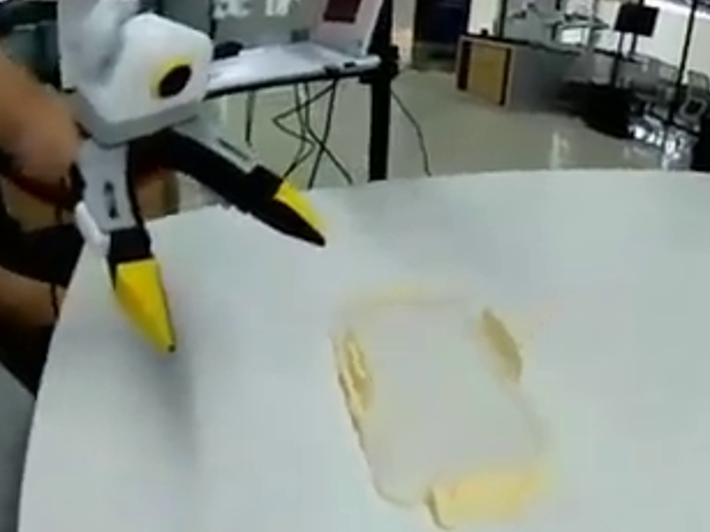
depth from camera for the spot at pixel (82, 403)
Approximately 29.6 cm.

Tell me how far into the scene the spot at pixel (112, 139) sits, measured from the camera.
Approximately 25.9 cm.

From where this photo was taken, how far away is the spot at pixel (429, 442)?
Approximately 26.5 cm.

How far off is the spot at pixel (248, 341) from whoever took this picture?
Approximately 35.0 cm.

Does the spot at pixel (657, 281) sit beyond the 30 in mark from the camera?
No.

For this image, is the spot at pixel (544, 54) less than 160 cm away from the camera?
No.

